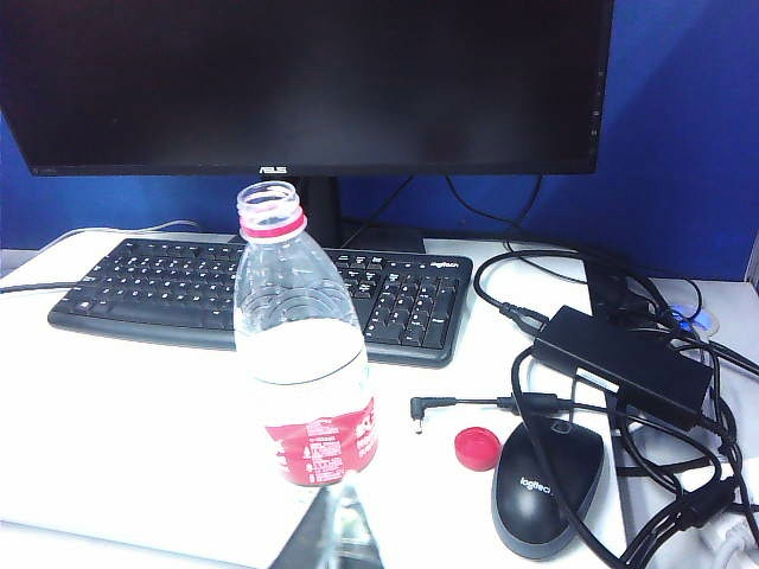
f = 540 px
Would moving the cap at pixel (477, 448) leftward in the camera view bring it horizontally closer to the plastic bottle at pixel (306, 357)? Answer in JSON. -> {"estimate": "yes"}
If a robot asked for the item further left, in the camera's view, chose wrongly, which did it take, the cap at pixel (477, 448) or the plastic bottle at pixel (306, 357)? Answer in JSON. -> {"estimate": "the cap"}
